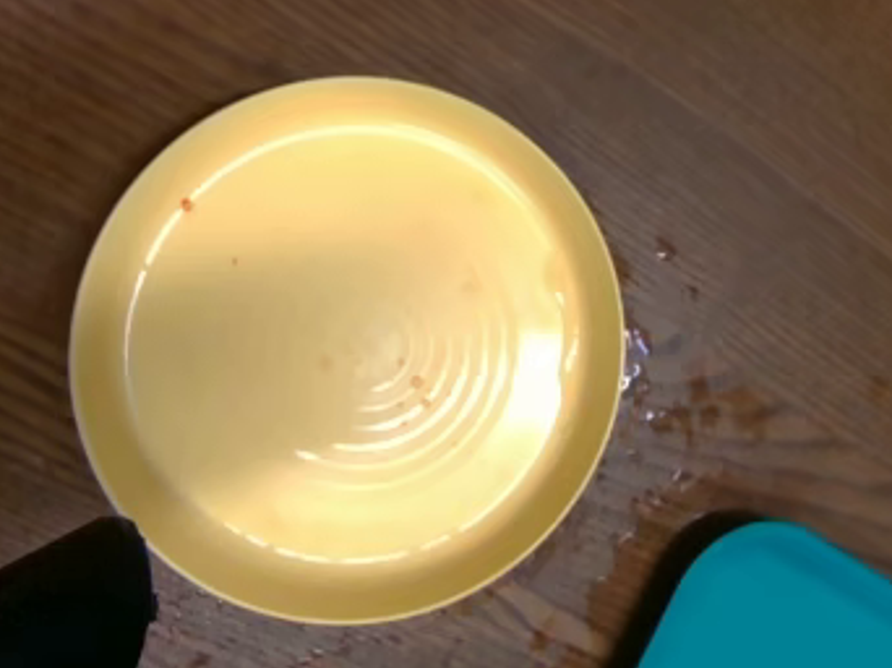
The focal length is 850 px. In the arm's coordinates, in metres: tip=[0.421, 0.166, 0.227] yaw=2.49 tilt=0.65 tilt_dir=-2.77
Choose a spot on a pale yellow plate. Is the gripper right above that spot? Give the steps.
Pale yellow plate: at (350, 335)
Where the gripper would land: (324, 407)
Gap right in the picture ≈ 0.009 m
Gap up in the picture ≈ 0.026 m
Picture right, in the arm's axes = (cos(yaw), sin(yaw)) = (cos(2.49), sin(2.49)) = (-0.795, 0.606)
Picture up, in the arm's axes = (-sin(yaw), cos(yaw)) = (-0.606, -0.795)
Move = gap right × picture right + gap up × picture up = 0.009 × (-0.795, 0.606) + 0.026 × (-0.606, -0.795) = (-0.023, -0.015) m
New position = tip + move = (0.421, 0.166) + (-0.023, -0.015) = (0.398, 0.151) m
Distance to move = √((-0.023)² + (-0.015)²) = 0.027 m
Lined up (within 0.02 m)? 0.027 ≥ 0.02, so no
